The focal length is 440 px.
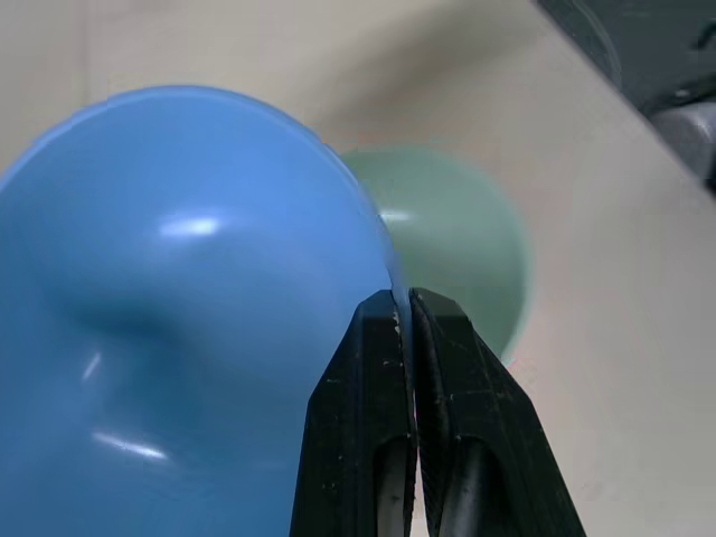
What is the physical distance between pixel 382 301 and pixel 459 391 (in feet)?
0.081

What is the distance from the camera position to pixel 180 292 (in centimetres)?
14.1

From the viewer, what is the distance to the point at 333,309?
0.125m

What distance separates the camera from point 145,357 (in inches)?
5.69

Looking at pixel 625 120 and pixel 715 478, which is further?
pixel 625 120

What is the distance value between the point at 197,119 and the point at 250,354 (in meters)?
0.069

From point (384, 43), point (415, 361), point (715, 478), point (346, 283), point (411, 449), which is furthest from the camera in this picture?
point (384, 43)

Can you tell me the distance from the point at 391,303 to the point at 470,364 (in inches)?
0.79

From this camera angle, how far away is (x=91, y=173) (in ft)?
0.404

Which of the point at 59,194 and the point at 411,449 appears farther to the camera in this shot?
the point at 59,194

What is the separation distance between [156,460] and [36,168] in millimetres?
93

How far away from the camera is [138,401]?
14.3 centimetres

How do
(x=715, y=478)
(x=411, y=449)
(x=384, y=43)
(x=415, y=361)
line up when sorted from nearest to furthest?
(x=411, y=449) → (x=415, y=361) → (x=715, y=478) → (x=384, y=43)

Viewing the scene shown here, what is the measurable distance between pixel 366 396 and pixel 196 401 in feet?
0.311

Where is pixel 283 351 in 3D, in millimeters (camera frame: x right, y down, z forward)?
(-22, 25, 133)

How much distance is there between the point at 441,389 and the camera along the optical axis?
67 mm

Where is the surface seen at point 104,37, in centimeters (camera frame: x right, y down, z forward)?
(-24.0, -22.1, 41.3)

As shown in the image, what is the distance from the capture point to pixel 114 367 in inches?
5.68

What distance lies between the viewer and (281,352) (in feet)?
0.436

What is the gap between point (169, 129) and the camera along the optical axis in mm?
117

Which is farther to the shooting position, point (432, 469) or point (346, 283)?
point (346, 283)

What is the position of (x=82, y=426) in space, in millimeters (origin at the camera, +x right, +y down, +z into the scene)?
(-88, 50, 139)

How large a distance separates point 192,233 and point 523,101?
240 millimetres
